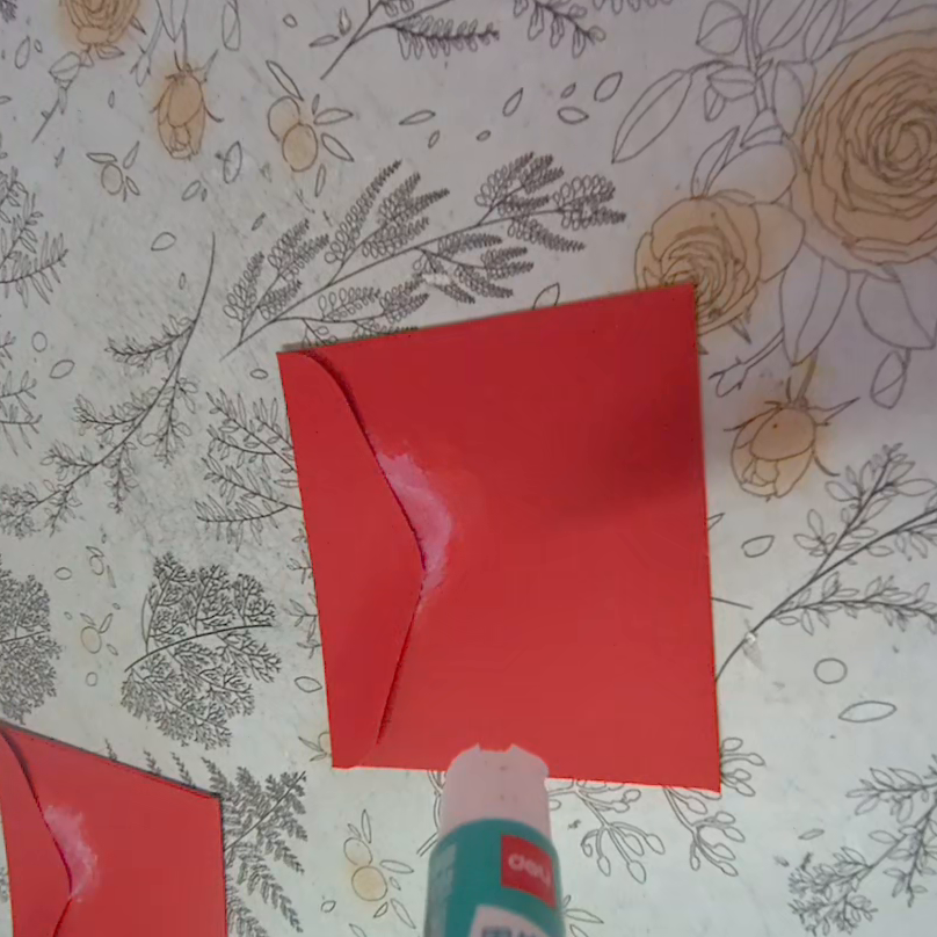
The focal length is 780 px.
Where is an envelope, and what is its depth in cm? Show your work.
Pixel: (499, 445)
Endpoints: (313, 565), (706, 537)
Size in pixels = √((706 - 313)² + (565 - 537)²) = 394 px
Real size ≈ 10.4 cm
Depth = focal length × real size / size in pixels = 780 × 10.4 / 394 = 20.6 cm
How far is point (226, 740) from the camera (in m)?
0.241
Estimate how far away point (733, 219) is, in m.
0.160
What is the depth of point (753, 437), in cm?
16.8
